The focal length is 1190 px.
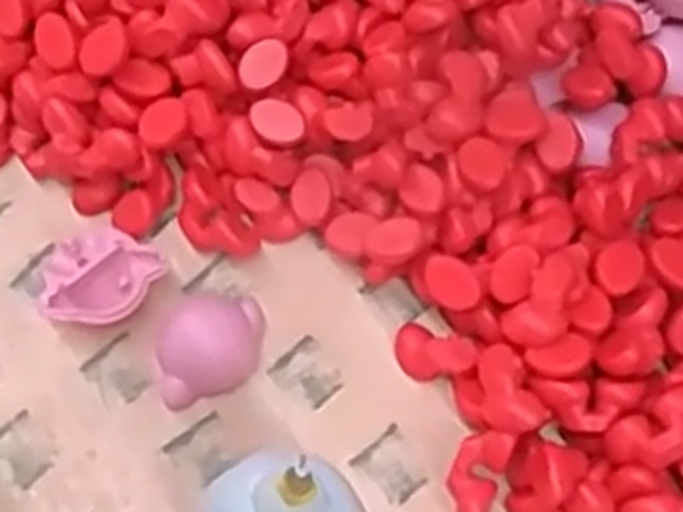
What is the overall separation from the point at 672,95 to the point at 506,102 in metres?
0.05

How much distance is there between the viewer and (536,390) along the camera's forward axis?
331mm

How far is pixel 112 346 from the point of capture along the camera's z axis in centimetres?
35.1

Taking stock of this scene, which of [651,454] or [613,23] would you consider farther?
[613,23]

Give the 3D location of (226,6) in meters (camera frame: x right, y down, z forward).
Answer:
(-0.035, -0.075, 0.354)

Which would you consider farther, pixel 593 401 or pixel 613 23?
pixel 613 23

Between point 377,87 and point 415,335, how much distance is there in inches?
2.90

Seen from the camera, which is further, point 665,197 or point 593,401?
point 665,197

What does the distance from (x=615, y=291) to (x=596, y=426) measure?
0.04 m

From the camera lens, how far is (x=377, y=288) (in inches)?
14.28

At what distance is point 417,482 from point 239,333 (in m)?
0.07

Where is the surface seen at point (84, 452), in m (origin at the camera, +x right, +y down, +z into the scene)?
(-0.073, 0.056, 0.339)

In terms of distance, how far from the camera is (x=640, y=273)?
34.4 cm

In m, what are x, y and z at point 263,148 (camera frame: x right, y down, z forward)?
(-0.023, -0.032, 0.352)

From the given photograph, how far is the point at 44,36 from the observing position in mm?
356

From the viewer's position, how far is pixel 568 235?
1.159ft

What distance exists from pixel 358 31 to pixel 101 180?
0.297ft

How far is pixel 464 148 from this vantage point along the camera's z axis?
0.35 meters

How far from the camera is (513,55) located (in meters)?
0.37

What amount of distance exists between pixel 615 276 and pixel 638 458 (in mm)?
51

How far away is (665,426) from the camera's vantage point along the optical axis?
32.3 cm
